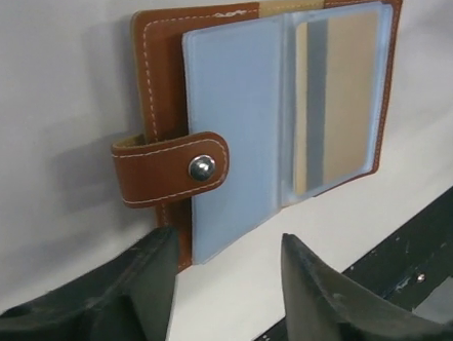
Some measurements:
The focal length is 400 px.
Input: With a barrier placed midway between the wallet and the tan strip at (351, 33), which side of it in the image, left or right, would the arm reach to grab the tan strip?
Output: Right
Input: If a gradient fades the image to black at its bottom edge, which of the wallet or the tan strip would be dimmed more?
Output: The wallet
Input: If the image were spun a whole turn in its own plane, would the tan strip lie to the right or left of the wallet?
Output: Right
